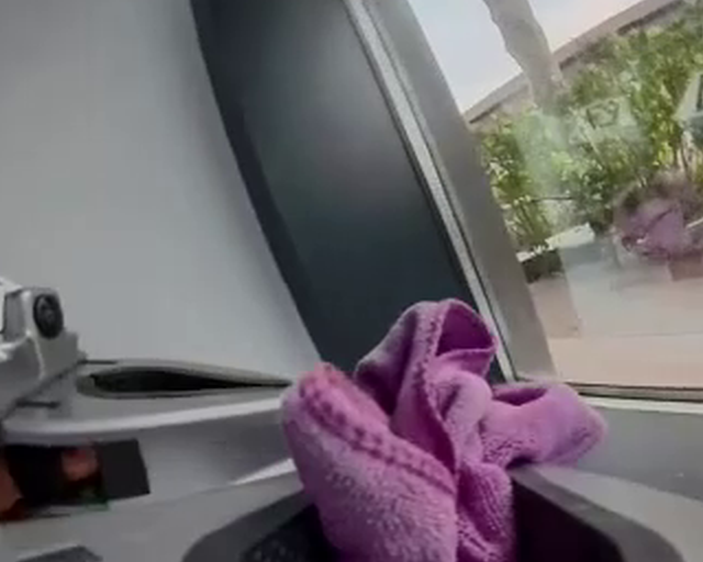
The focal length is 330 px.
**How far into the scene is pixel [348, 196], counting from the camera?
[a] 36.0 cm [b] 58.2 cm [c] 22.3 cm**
[c] 22.3 cm

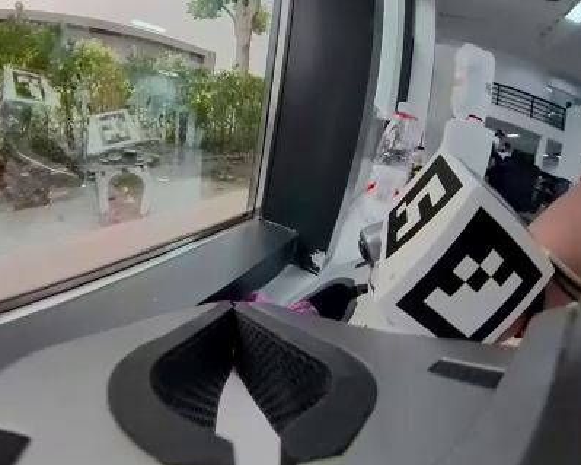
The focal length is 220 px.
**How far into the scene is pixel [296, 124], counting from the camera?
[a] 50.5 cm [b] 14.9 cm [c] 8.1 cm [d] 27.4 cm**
[d] 27.4 cm

